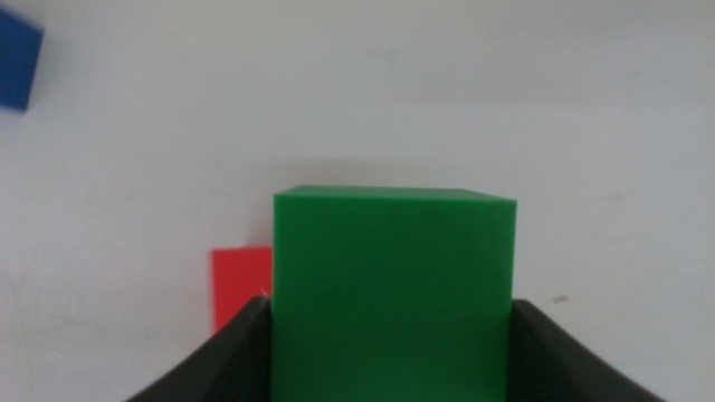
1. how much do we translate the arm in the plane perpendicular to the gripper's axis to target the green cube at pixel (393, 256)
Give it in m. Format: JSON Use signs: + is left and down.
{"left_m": -0.001, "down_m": -0.022}
